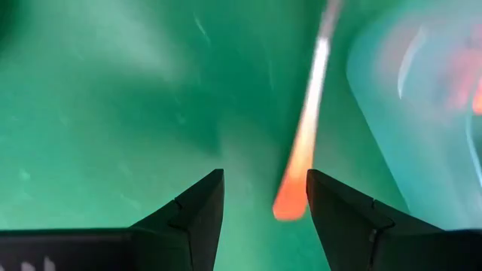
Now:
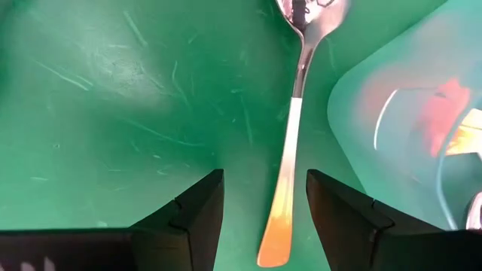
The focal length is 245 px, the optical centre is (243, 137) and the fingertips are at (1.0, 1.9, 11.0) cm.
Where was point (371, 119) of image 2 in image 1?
[393, 68]
